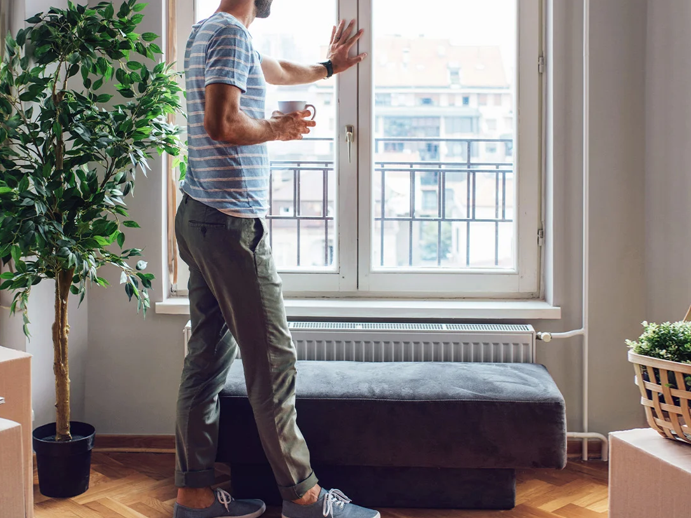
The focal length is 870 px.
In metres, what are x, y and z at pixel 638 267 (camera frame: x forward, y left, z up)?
(3.06, -1.01, -0.03)

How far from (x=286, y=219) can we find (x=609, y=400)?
1307 millimetres

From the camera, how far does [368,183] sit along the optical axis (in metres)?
3.15

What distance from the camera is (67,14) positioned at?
246 centimetres

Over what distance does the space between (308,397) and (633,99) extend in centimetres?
154

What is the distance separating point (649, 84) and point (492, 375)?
1.16 meters

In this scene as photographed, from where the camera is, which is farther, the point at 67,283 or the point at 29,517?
the point at 67,283

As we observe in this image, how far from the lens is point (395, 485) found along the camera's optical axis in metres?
2.57

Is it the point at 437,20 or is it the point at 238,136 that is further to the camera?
the point at 437,20

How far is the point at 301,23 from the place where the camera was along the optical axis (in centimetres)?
312

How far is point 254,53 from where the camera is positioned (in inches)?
88.7

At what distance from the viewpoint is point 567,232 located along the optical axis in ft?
10.1

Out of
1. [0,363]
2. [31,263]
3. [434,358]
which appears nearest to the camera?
[0,363]

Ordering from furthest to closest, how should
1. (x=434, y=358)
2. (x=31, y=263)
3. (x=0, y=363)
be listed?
(x=434, y=358) > (x=31, y=263) > (x=0, y=363)

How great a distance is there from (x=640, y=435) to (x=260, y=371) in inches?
37.5

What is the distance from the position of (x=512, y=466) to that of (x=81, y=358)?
1.54 m

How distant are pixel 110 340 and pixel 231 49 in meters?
1.37

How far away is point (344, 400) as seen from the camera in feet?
8.22

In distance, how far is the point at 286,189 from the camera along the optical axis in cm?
320

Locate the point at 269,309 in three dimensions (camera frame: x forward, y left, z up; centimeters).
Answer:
(224, 20, -13)

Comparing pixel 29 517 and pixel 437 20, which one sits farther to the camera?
pixel 437 20

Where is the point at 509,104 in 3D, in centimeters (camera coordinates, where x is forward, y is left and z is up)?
(315, -59, 56)

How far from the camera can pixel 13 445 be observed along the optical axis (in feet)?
5.72
